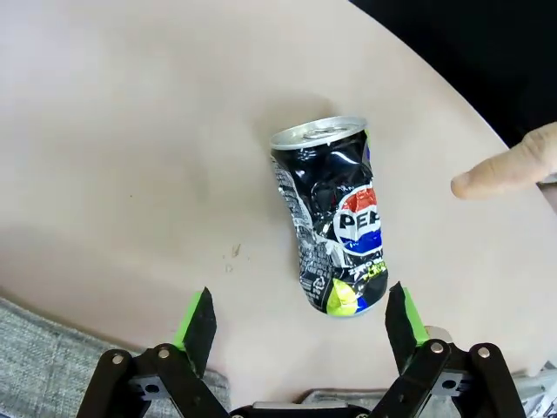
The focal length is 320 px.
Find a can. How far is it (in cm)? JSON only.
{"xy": [335, 223], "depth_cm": 15.8}
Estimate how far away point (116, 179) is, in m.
0.161
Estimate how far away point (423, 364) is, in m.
0.084
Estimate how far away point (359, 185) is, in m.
0.149
